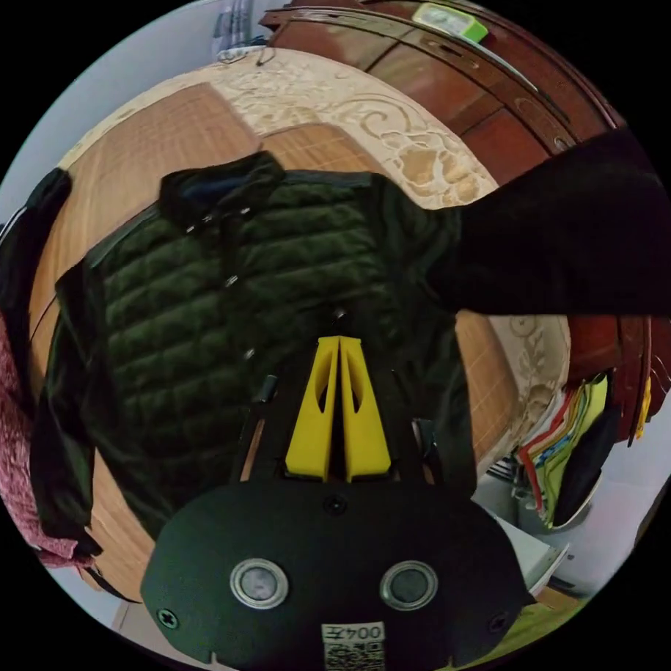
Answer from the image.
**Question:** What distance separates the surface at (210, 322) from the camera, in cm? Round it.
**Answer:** about 25 centimeters

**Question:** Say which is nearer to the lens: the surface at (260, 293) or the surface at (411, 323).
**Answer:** the surface at (260, 293)

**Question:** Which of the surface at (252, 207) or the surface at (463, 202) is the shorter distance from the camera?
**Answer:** the surface at (252, 207)

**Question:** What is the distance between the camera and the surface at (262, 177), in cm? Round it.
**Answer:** about 27 centimeters

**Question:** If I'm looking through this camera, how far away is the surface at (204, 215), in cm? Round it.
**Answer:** about 24 centimeters

